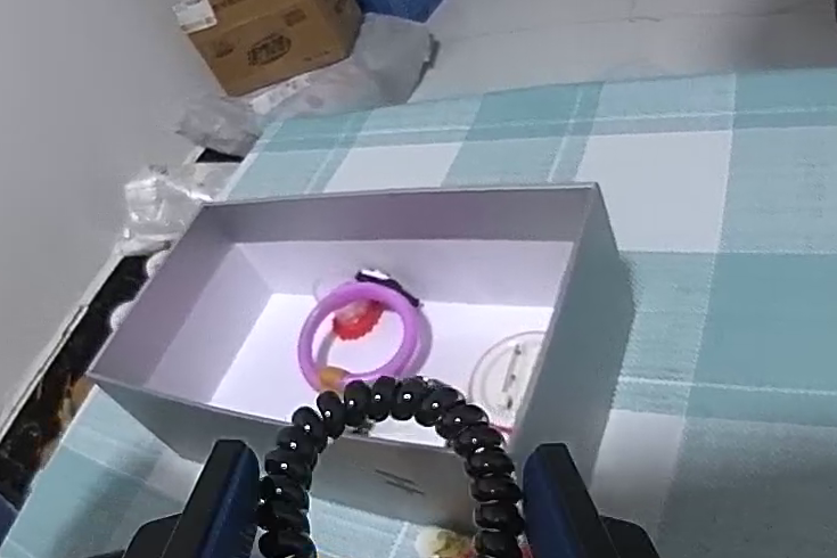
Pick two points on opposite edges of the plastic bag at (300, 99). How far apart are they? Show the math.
Real size ≈ 46.8 cm
Endpoints: (206, 146), (431, 35)
Apparent size = √((431 − 206)² + (146 − 35)²) = 251 px
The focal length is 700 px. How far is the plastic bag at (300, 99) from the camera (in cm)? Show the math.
Distance = focal length × real size ÷ apparent size = 700 × 46.8 ÷ 251 = 130.5 cm
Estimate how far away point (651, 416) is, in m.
0.216
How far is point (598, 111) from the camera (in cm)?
33.5
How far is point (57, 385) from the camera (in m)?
1.053
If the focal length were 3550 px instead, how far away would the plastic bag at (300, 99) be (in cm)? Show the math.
Distance = focal length × real size ÷ apparent size = 3550 × 46.8 ÷ 251 = 661.9 cm
